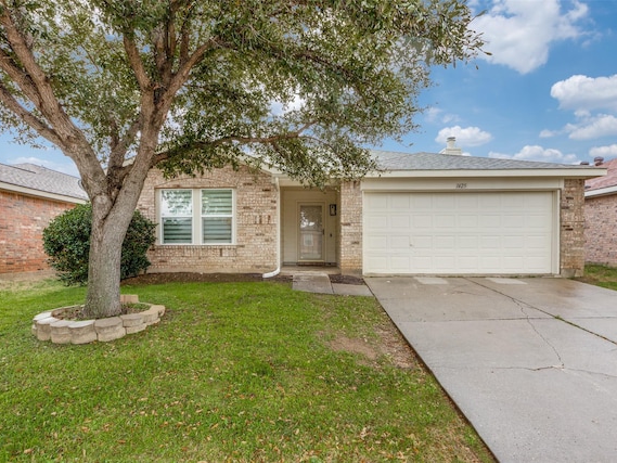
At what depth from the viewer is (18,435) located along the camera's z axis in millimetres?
2092

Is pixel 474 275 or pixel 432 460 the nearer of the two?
pixel 432 460

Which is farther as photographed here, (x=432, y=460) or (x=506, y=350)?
(x=506, y=350)

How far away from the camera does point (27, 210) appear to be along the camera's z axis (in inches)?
374

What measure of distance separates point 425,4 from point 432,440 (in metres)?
3.71

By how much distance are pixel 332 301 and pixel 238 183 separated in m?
4.75

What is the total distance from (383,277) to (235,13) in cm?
704

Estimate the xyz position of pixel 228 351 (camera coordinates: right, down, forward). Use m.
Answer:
(-0.90, 1.34, 3.41)

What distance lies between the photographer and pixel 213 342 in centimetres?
367

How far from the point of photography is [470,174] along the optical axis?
8.22m

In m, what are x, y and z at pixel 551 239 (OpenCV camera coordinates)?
(6.76, 0.21, 8.64)

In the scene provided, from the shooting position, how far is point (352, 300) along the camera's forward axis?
5.85 m

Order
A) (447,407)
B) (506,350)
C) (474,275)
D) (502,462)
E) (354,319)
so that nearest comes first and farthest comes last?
(502,462), (447,407), (506,350), (354,319), (474,275)

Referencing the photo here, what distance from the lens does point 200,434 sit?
2136mm

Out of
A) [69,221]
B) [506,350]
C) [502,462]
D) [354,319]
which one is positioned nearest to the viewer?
[502,462]

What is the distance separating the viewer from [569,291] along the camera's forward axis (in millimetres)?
6752

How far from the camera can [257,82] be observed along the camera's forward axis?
552 cm

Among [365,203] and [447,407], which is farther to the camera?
[365,203]

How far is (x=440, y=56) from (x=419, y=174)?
499 cm

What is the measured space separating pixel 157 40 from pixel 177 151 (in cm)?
153

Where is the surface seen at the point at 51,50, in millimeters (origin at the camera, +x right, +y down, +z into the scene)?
(-4393, -3091, 5176)

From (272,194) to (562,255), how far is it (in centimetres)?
820

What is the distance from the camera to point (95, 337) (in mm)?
3680
